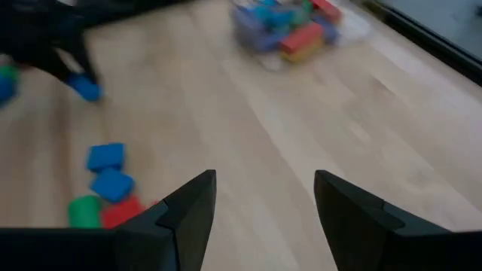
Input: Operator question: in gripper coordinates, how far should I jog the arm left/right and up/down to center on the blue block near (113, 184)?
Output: 14.9 cm left / 8.2 cm down
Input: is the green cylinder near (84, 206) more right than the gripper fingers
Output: No
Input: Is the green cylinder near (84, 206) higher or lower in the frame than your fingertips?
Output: Lower
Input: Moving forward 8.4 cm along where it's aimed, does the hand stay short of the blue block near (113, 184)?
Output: Yes
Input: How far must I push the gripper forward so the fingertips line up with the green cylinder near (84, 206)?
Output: 10.2 cm
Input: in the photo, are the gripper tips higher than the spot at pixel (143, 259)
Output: Yes
